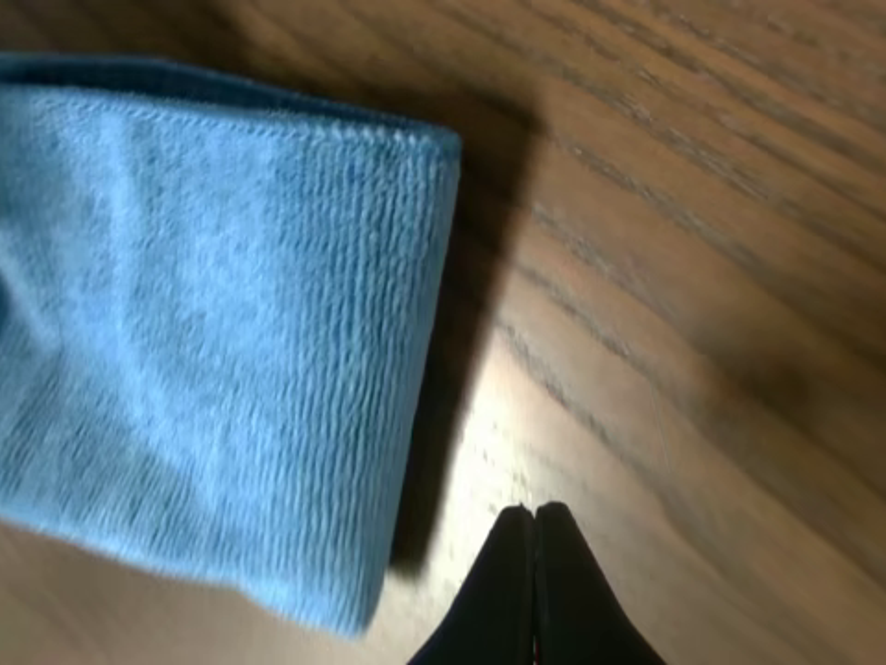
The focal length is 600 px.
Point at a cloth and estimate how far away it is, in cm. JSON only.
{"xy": [196, 213], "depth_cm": 12.8}
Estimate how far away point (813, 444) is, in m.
0.117
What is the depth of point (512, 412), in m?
0.141
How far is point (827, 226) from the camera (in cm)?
11.1
